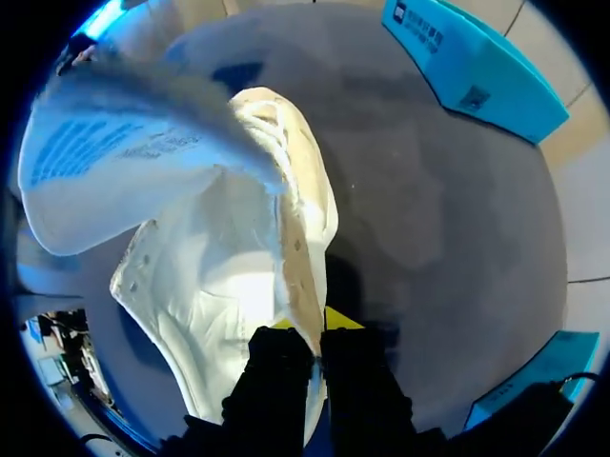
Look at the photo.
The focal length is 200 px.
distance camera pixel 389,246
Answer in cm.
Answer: 16.8cm
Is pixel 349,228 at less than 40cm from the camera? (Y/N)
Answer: Y
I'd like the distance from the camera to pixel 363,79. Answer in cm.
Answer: 20.7cm
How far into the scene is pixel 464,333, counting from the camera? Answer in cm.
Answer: 15.0cm
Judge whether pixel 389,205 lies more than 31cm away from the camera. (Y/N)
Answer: N
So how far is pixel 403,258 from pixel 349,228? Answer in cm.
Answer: 5.6cm
